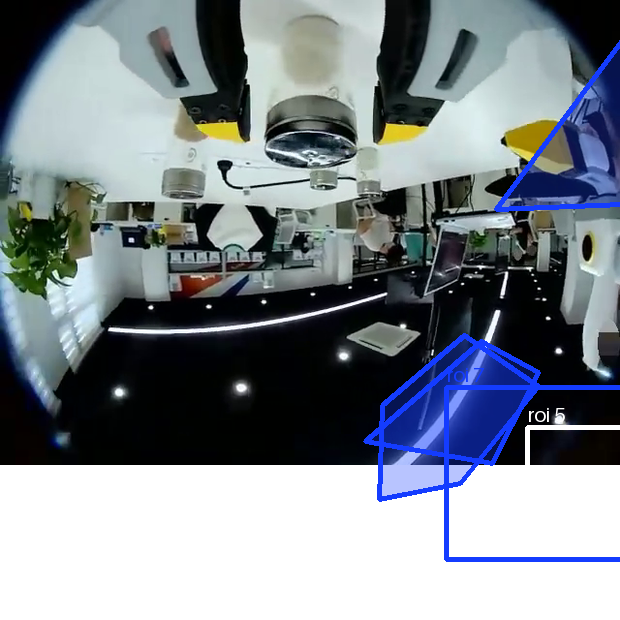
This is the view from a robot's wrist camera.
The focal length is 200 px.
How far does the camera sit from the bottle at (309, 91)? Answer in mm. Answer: ~86 millimeters
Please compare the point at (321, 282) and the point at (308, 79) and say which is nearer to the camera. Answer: the point at (308, 79)
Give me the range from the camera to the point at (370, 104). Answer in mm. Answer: ~214 millimeters
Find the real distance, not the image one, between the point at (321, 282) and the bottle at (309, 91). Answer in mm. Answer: ~6422 millimeters
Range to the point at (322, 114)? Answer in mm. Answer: ~86 millimeters
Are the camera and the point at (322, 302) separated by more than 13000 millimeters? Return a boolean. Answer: false
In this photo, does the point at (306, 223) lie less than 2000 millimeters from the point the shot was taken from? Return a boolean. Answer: false
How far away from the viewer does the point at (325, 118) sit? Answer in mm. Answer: ~86 millimeters
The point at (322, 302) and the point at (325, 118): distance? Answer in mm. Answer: ~5780 millimeters
